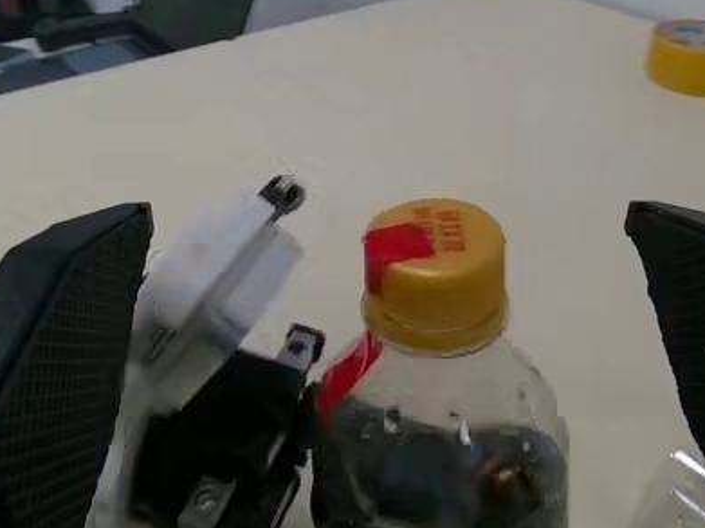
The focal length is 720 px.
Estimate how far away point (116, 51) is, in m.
0.966
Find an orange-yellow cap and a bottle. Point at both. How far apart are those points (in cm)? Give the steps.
Orange-yellow cap: at (437, 264), depth: about 13.7 cm
Bottle: at (440, 449), depth: about 14.9 cm
Offset in the image plane: about 4.1 cm
Depth offset = 14.9 - 13.7 = 1.2 cm
Distance = sqrt(offset in the image plane^2 + depth offset^2) = sqrt(4.1^2 + 1.2^2) = 4.3 cm
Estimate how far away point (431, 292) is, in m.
0.137
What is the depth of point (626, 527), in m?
0.263
